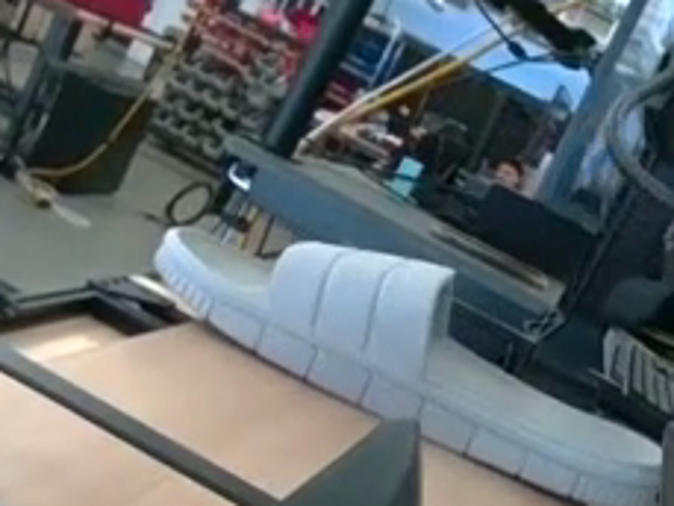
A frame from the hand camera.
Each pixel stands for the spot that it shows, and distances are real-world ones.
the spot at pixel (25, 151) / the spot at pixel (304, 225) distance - 3.2m
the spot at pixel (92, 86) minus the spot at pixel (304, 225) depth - 2.9m
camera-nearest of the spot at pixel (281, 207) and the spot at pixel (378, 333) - The spot at pixel (378, 333)
